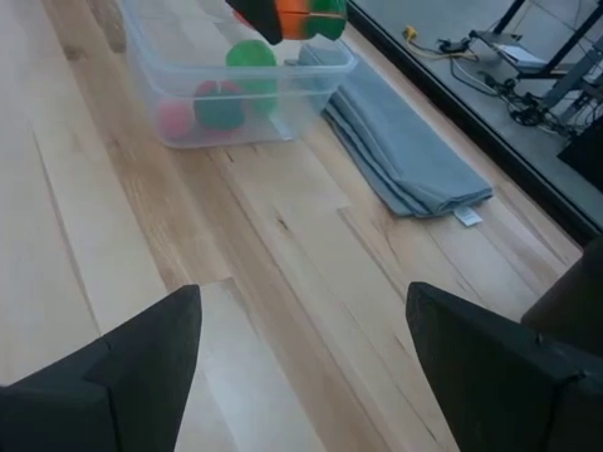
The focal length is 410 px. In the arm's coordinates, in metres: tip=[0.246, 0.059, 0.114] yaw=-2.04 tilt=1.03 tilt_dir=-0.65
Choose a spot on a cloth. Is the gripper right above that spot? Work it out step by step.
Cloth: pixel (425, 183)
Going straight down, the gripper lands at: (208, 415)
Offset right in the picture ≈ 0.180 m
Offset up in the picture ≈ 0.209 m
Picture right, in the arm's axes = (cos(yaw), sin(yaw)) = (cos(-2.04), sin(-2.04)) = (-0.452, -0.892)
Picture up, in the arm's axes = (-sin(yaw), cos(yaw)) = (0.892, -0.452)
Move = offset right * picture right + offset up * picture up = 0.180 * (-0.452, -0.892) + 0.209 * (0.892, -0.452) = (0.105, -0.255) m
Target = tip + move = (0.246, 0.059) + (0.105, -0.255) = (0.351, -0.196) m
Distance to move = sqrt(0.105^2 + (-0.255)^2) = 0.276 m
Lined up (within 0.02 m)? 0.276 >= 0.02, so no
